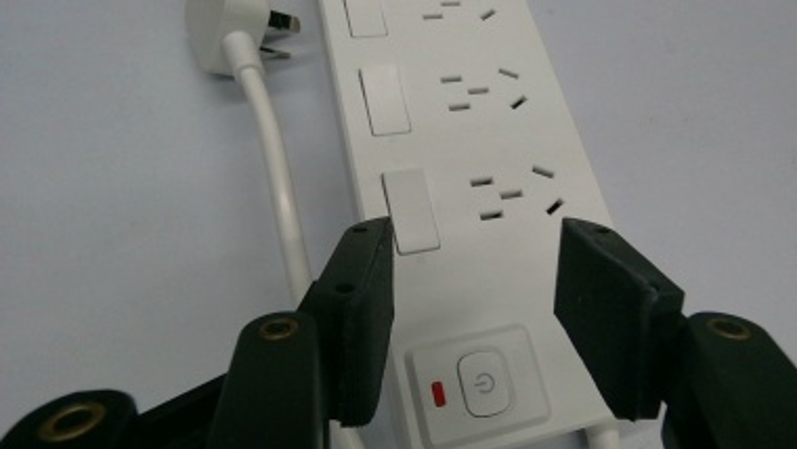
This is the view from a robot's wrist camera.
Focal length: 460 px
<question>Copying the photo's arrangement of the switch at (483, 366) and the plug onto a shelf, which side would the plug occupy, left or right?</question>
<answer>left</answer>
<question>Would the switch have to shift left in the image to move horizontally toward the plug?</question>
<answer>yes</answer>
